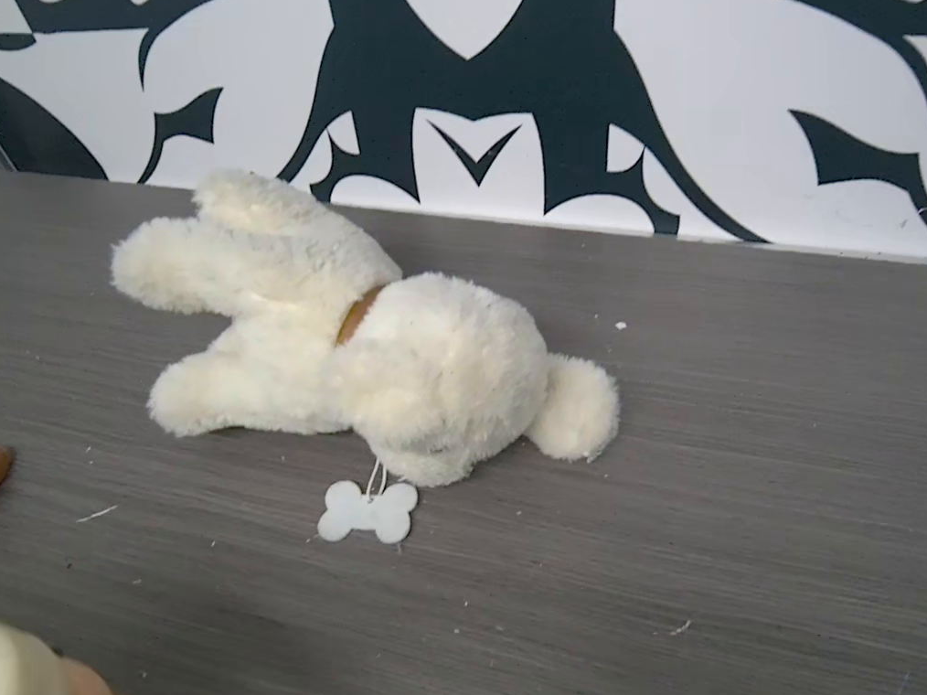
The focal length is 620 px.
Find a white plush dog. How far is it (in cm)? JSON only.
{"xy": [418, 361], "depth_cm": 28.5}
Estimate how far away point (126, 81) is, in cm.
60.3
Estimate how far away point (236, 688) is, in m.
0.298
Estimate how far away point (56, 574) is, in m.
0.347
